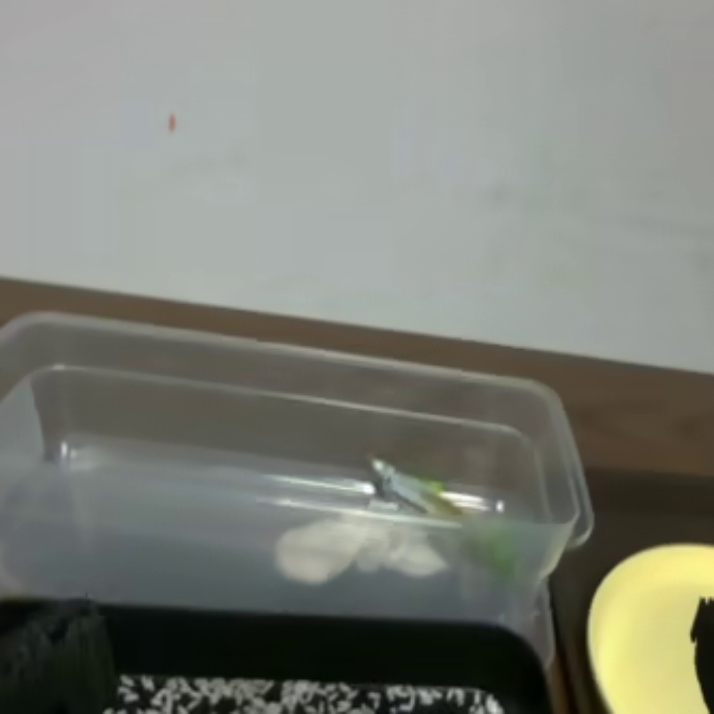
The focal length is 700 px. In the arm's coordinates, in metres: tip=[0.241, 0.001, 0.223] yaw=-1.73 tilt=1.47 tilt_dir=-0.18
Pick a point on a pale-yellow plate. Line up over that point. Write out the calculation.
Pale-yellow plate: at (672, 576)
Going straight down, the gripper lands: below the picture
Offset right in the picture ≈ 0.199 m
Offset up in the picture ≈ 0.226 m
Picture right, in the arm's axes = (cos(yaw), sin(yaw)) = (cos(-1.73), sin(-1.73)) = (-0.159, -0.987)
Picture up, in the arm's axes = (-sin(yaw), cos(yaw)) = (0.987, -0.159)
Move = offset right · picture right + offset up · picture up = 0.199 · (-0.159, -0.987) + 0.226 · (0.987, -0.159) = (0.191, -0.232) m
New position = tip + move = (0.241, 0.001) + (0.191, -0.232) = (0.432, -0.231) m
Length of the move = √(0.191² + (-0.232)²) = 0.301 m
Lined up before moving (within 0.02 m)? 0.301 ≥ 0.02, so no
